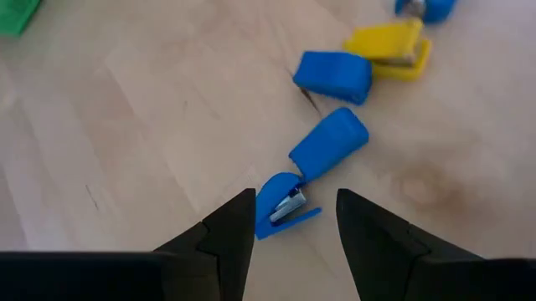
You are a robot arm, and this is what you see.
[request] I need to point straight at the small blue plastic stapler at (314,170). How much left/right, how much up/down?
[reply] Needs 12 mm to the right and 1 mm up to point at the small blue plastic stapler at (314,170).
[request] Tell me the distance between the camera and the small blue plastic stapler at (314,170).
[reply] The depth is 136 mm.
